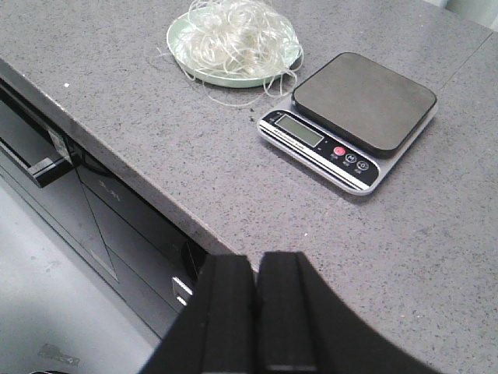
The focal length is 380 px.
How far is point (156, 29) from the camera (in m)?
0.57
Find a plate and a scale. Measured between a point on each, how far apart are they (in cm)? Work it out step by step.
Plate: pixel (180, 25), depth ≈ 55.6 cm
Scale: pixel (350, 121), depth ≈ 42.7 cm
Offset in the image plane ≈ 26.2 cm
Depth offset = 55.6 − 42.7 = 12.9 cm
Distance = √(offset in the image plane² + depth offset²) = √(26.2² + 12.9²) = 29.2 cm
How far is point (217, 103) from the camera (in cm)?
47.9
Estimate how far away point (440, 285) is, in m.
0.35
